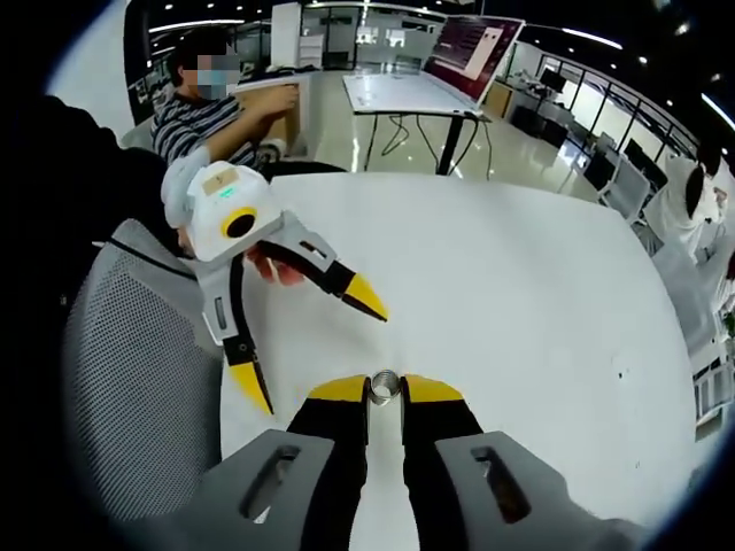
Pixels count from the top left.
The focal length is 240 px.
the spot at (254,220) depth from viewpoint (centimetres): 15.0
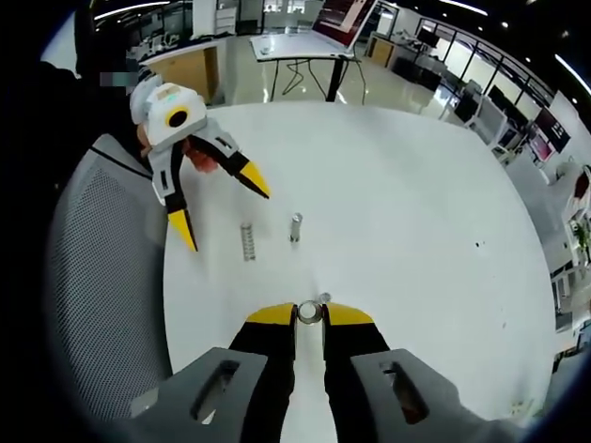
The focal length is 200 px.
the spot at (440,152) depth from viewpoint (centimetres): 44.5
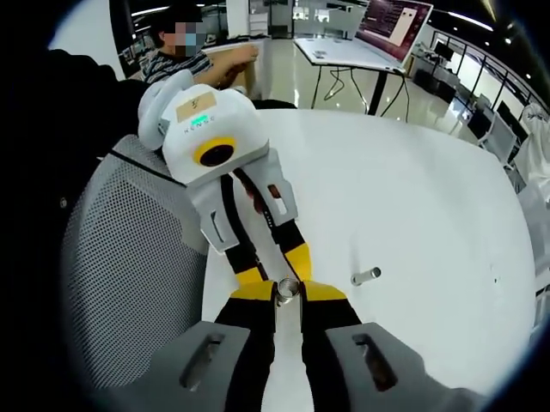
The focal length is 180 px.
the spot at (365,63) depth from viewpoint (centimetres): 30.4
